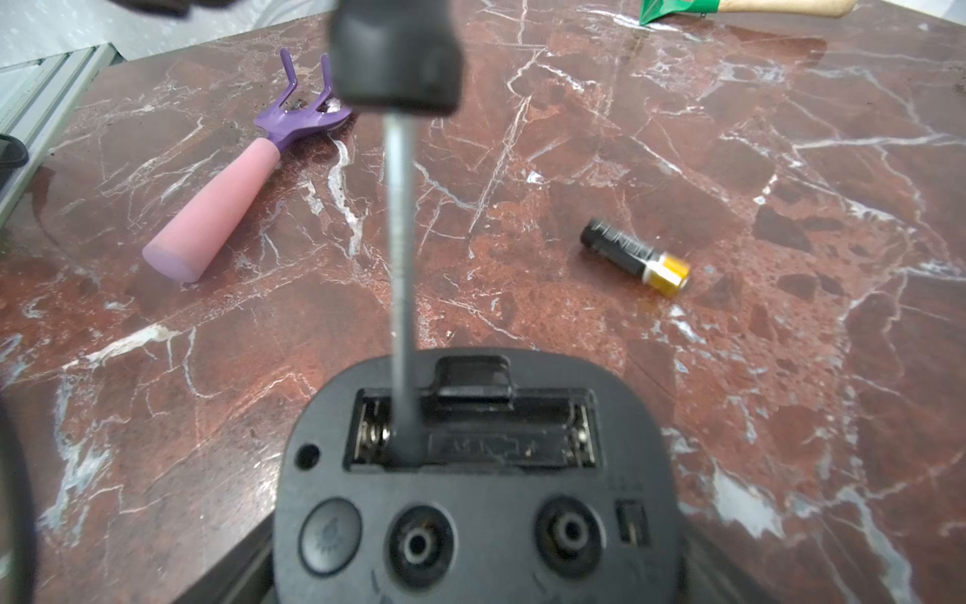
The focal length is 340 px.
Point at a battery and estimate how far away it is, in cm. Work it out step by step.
Pixel: (652, 265)
Edge pixels: (587, 225), (685, 284)
Span in pixels = √((685 - 587)² + (284 - 225)²) = 114 px
Actual span ≈ 5.0 cm
Depth = focal length × actual span / span in pixels = 340 × 5.0 / 114 = 14.9 cm
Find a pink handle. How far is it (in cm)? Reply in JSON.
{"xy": [179, 252], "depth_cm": 17.4}
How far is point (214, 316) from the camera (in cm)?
17.5
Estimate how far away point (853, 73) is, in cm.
23.5
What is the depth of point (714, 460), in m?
0.119
